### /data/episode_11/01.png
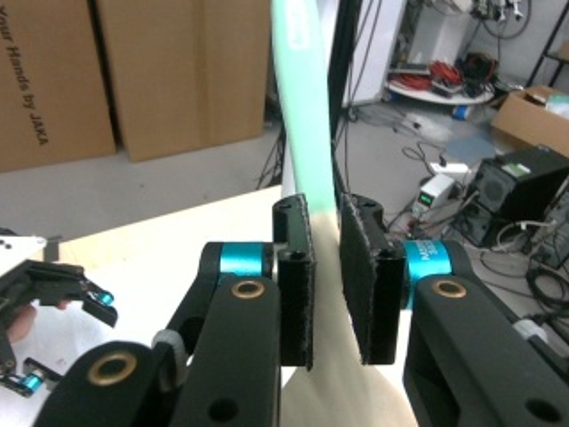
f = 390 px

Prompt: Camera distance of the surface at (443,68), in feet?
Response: 8.2

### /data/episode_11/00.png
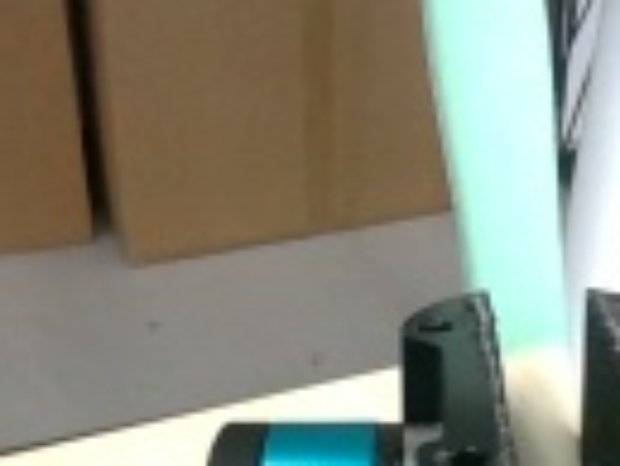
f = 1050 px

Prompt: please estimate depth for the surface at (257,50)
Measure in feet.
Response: 6.0

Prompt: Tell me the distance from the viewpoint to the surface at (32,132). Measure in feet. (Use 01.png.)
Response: 5.3

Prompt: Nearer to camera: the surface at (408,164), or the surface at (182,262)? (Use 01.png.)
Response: surface at (182,262)

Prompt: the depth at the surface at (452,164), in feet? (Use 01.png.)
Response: 6.8

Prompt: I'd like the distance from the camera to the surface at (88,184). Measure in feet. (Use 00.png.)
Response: 6.9

